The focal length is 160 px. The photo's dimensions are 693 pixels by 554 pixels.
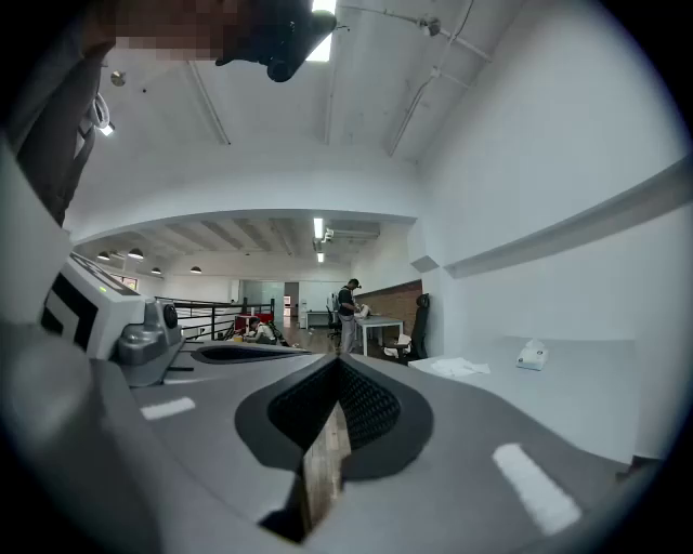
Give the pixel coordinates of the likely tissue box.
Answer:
(530,354)

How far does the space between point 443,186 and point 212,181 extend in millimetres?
2934

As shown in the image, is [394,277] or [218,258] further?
[218,258]

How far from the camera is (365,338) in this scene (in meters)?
2.81

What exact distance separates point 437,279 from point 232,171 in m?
2.98

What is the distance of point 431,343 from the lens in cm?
180.9

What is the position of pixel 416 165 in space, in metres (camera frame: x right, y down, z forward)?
(1.085, -1.681, 2.122)

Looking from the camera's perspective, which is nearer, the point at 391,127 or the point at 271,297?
the point at 391,127

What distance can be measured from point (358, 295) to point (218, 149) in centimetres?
585.3

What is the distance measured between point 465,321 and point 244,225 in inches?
221.62

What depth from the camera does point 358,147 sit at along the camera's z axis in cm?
204.2

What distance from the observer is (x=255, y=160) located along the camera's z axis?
5.853ft

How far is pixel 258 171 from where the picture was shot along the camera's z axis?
5.780 feet

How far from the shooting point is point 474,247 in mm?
1285

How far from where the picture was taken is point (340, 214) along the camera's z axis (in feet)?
6.26

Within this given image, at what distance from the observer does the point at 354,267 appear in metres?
6.34

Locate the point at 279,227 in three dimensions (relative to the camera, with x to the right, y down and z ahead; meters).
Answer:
(-1.903, -1.364, 4.483)

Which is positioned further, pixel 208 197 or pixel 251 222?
pixel 251 222
